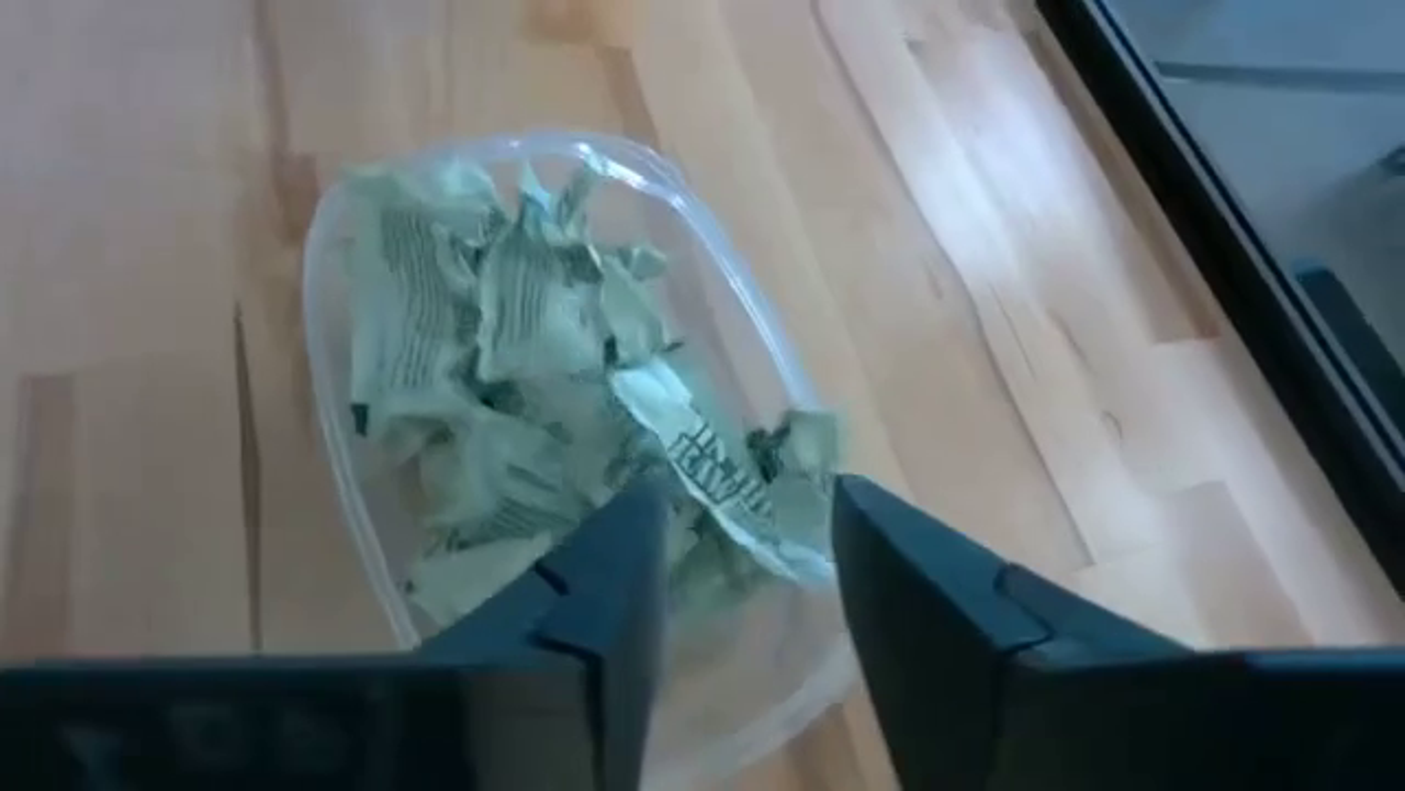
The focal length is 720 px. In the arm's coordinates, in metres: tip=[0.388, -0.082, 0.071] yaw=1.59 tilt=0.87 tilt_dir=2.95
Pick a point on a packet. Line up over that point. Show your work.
Packet: at (725, 466)
Going straight down, the gripper lands at: (703, 579)
Error right in the image ≈ 0.002 m
Error up in the image ≈ 0.021 m
Image right, in the arm's axes = (cos(yaw), sin(yaw)) = (cos(1.59), sin(1.59)) = (-0.019, 1.000)
Image up, in the arm's axes = (-sin(yaw), cos(yaw)) = (-1.000, -0.019)
Move = error right * image right + error up * image up = 0.002 * (-0.019, 1.000) + 0.021 * (-1.000, -0.019) = (-0.021, 0.002) m
Target = tip + move = (0.388, -0.082) + (-0.021, 0.002) = (0.367, -0.080) m
Length of the move = sqrt((-0.021)^2 + 0.002^2) = 0.021 m
Lined up before moving (within 0.02 m)? 0.021 >= 0.02, so no
